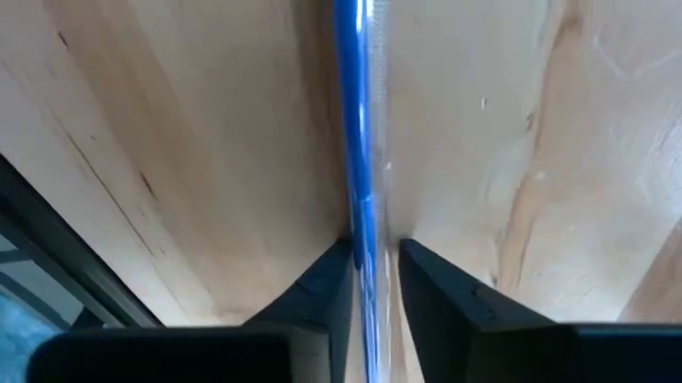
Between the thin blue utensil seen at x=355, y=127 and the surface at x=3, y=61, the distance is 8.0 centimeters.
Between the surface at x=319, y=48 and the surface at x=496, y=131, the distance is 4.5 centimeters.
Between the surface at x=150, y=94 and the surface at x=552, y=131, the distance is 9.6 centimeters.
